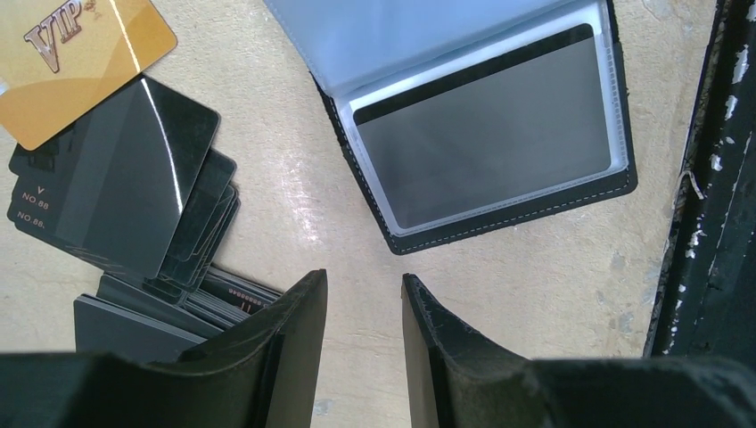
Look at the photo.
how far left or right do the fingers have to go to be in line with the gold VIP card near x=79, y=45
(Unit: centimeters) 11.1 centimeters to the left
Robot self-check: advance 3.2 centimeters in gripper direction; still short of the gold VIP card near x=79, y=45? Yep
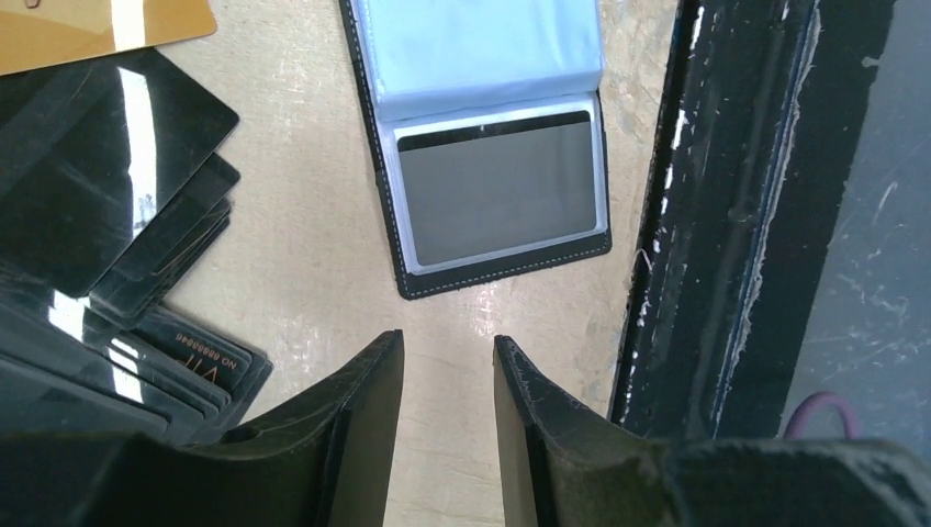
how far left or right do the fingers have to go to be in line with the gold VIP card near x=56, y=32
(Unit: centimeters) 12.7 centimeters to the left
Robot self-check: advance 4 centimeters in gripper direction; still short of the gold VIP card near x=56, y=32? Yep
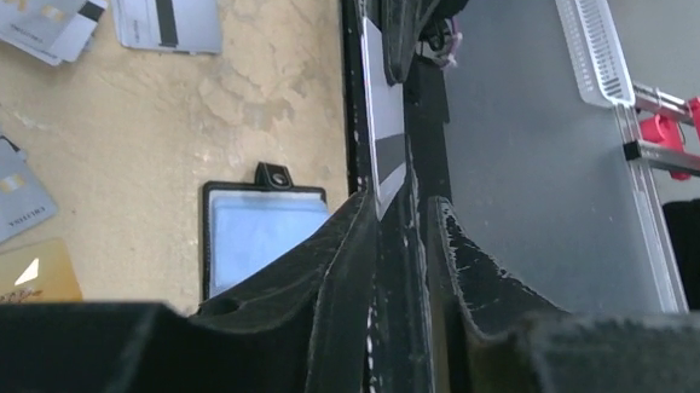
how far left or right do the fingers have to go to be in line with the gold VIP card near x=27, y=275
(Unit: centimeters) 22.2 centimeters to the left
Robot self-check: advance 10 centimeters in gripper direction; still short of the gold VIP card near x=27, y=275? Nope
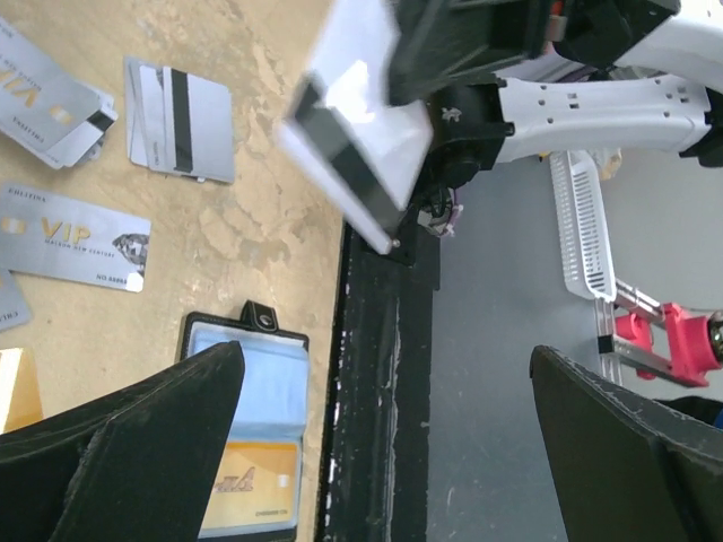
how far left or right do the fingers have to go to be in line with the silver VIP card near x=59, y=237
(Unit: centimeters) 21.3 centimeters to the left
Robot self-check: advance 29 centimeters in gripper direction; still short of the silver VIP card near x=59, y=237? Nope
